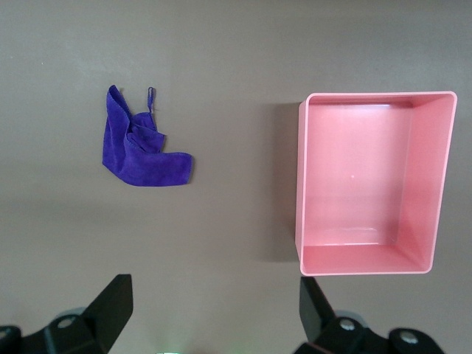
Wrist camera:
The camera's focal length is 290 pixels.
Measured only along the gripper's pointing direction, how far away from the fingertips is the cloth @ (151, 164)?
40.1cm
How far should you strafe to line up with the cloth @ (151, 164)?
15.3cm left
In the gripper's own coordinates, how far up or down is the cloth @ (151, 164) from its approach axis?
4.1cm up
